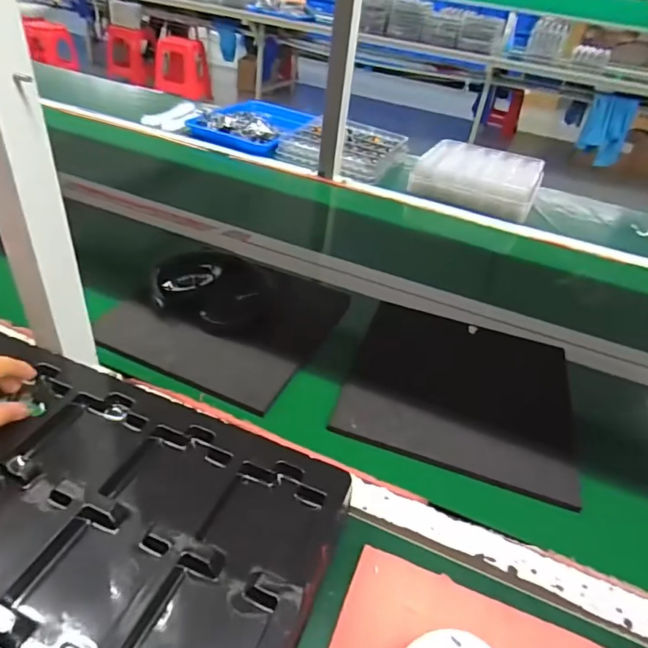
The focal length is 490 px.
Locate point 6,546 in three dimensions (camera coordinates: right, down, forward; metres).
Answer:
(-0.272, 0.190, 0.415)

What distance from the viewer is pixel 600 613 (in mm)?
392

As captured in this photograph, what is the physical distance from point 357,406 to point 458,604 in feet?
0.705

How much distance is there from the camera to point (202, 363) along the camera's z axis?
0.564 m

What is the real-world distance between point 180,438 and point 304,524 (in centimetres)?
13.5

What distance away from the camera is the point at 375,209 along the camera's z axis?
1125 millimetres

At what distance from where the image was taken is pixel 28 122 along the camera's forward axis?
1.254 ft

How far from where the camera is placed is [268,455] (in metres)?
0.419

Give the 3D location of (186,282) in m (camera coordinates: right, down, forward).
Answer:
(-0.183, -0.056, 0.644)

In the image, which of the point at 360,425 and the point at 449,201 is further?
the point at 449,201

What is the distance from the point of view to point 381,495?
460mm

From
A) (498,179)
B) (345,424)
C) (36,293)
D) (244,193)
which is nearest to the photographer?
(36,293)

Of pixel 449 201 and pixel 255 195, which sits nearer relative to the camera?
pixel 449 201

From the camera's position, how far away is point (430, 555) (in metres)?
0.420

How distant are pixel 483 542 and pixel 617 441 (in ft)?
4.161

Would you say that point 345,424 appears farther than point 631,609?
Yes

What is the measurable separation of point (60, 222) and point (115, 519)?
0.265 meters

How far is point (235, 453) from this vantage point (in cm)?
41.9

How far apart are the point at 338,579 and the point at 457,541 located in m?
0.115

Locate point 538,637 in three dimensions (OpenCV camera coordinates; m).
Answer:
(0.163, 0.238, 0.368)

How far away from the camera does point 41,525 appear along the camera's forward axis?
1.425 feet

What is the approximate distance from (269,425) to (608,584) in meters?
0.336

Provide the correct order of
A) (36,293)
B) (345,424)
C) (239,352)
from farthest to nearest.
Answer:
(239,352)
(345,424)
(36,293)
